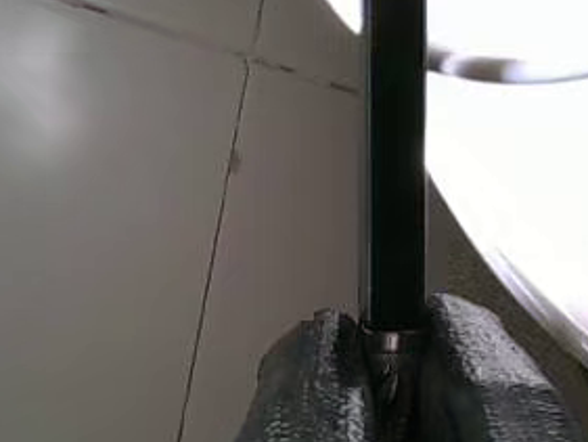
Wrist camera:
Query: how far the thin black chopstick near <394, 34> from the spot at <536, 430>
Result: 5 cm
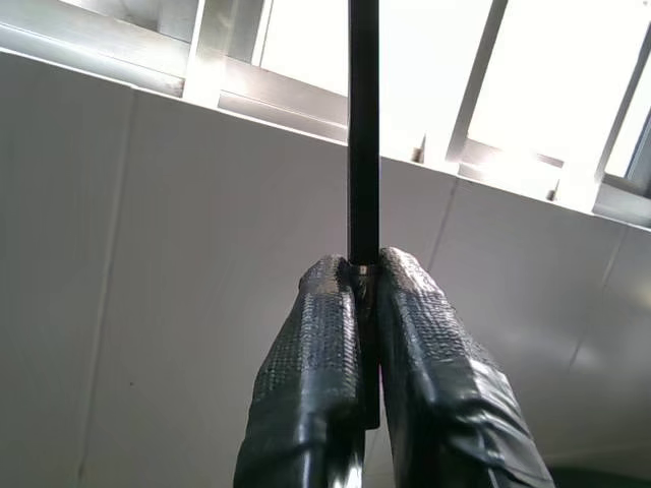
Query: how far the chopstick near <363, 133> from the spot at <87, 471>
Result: 28 cm
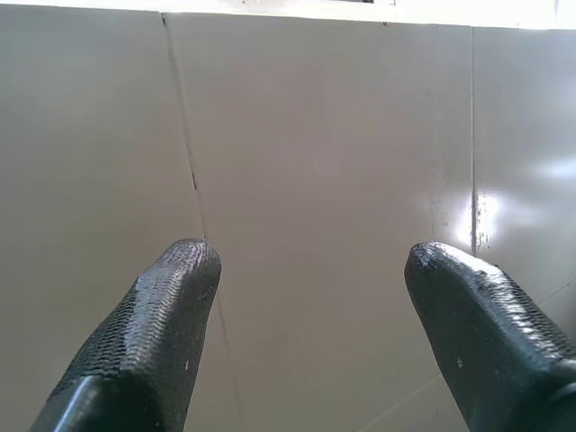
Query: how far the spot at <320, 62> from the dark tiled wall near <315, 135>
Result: 4 cm
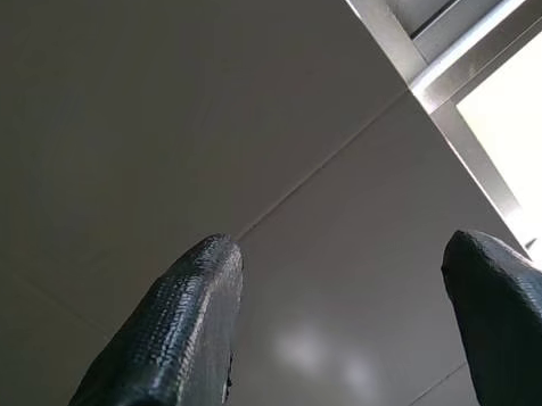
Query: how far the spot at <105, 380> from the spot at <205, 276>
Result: 2 cm
